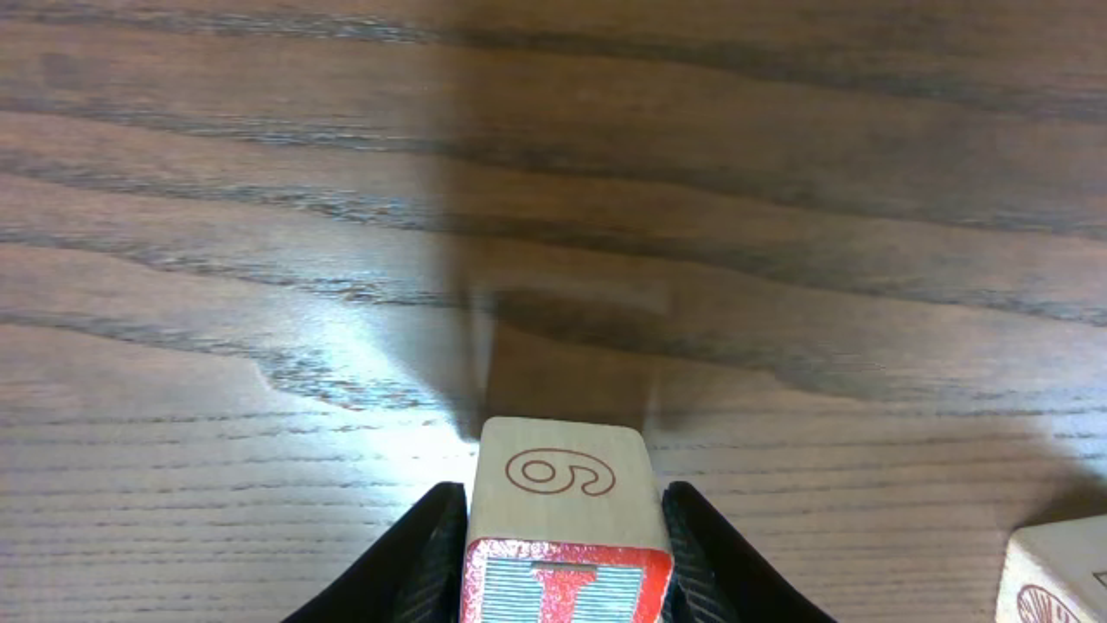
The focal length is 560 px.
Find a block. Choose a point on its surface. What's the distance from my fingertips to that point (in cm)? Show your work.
Where the fingertips would meet: pixel (552, 511), depth ≈ 9.5 cm
Block: pixel (566, 542), depth ≈ 7.8 cm
Forward = object depth − fingertip depth = 7.8 − 9.5 = -1.7 cm
Right of the fingertips ≈ 0.2 cm
Down from the fingertips ≈ -0.2 cm
Total distance = √(forward² + right² + down²) = √((-1.7)² + 0.2² + (-0.2)²) = 1.7 cm
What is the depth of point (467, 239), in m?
0.091
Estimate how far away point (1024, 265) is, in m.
0.095
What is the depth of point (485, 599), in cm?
8.0
